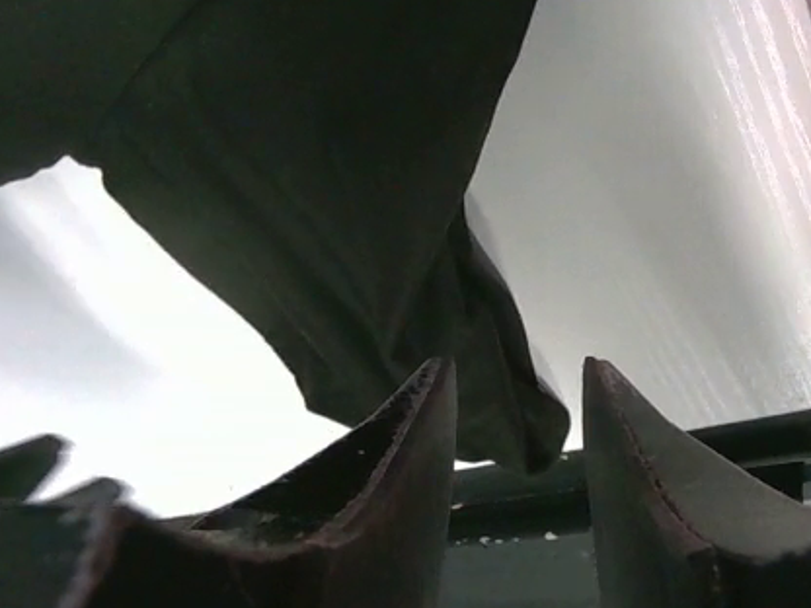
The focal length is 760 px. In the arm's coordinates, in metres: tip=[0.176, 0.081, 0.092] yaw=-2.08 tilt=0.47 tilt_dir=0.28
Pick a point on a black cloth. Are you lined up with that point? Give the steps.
Black cloth: pixel (262, 18)
Spot straight below the gripper: (609, 186)
Offset right in the picture ≈ -0.095 m
Offset up in the picture ≈ 0.042 m
Picture right, in the arm's axes = (cos(yaw), sin(yaw)) = (cos(-2.08), sin(-2.08)) = (-0.487, -0.873)
Picture up, in the arm's axes = (-sin(yaw), cos(yaw)) = (0.873, -0.487)
Move = offset right × picture right + offset up × picture up = -0.095 × (-0.487, -0.873) + 0.042 × (0.873, -0.487) = (0.083, 0.062) m
New position = tip + move = (0.176, 0.081) + (0.083, 0.062) = (0.259, 0.143) m
Distance to move = √(0.083² + 0.062²) = 0.104 m
Lined up (within 0.02 m)? 0.104 ≥ 0.02, so no
